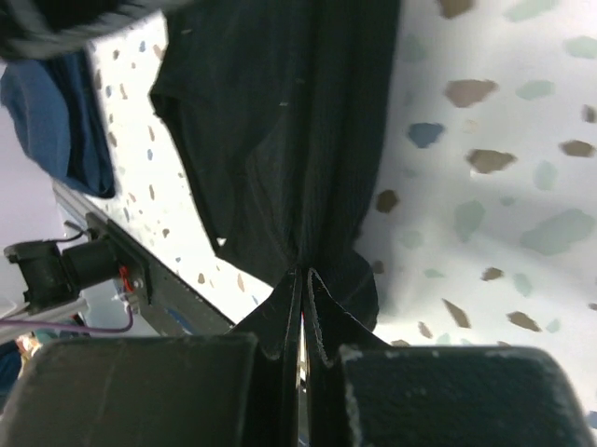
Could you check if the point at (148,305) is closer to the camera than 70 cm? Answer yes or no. yes
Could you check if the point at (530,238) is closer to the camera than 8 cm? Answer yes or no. no
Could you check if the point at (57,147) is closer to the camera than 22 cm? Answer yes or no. no
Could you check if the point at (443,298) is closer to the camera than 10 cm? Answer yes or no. no
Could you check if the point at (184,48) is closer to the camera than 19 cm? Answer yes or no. no
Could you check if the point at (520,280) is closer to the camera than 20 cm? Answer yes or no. yes
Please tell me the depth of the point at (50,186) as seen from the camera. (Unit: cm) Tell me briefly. Approximately 70.2 cm.
